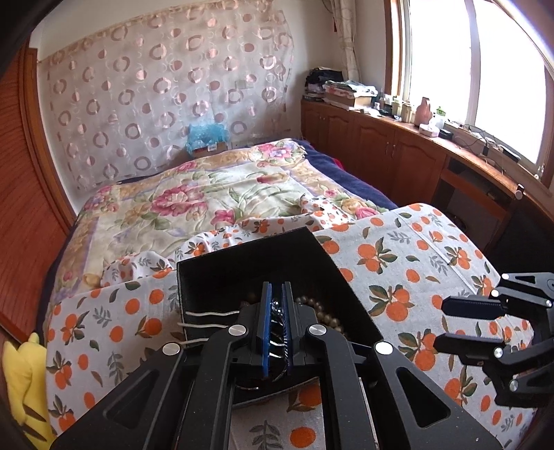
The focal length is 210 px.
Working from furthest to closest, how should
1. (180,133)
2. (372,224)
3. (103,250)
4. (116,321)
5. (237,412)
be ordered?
(180,133) > (103,250) > (372,224) > (116,321) > (237,412)

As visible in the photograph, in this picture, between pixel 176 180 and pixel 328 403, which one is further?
pixel 176 180

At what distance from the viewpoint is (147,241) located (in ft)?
2.263

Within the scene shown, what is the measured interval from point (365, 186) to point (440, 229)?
27.93 inches

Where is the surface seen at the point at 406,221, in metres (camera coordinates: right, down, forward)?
(0.209, -0.023, 0.297)

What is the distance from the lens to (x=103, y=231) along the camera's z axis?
28.29 inches

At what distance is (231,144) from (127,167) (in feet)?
3.280

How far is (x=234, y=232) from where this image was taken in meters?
0.697

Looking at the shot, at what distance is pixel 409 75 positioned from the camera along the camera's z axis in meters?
1.181

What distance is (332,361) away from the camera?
0.202 ft

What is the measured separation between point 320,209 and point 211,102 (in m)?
1.567

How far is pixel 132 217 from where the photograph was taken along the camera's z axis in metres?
0.824

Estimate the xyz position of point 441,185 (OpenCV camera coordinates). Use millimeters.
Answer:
(989, -300, 974)

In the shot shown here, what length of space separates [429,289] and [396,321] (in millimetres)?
71

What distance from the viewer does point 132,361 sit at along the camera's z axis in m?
0.151

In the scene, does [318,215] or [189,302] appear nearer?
[189,302]

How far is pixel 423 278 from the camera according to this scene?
21.9cm

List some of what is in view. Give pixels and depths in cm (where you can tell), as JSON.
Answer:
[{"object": "floral quilt", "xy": [208, 197], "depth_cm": 89.4}, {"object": "open black box", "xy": [222, 273], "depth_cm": 19.3}, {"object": "silver hair comb", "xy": [213, 314], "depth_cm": 18.8}, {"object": "yellow plush toy", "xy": [21, 381]}]
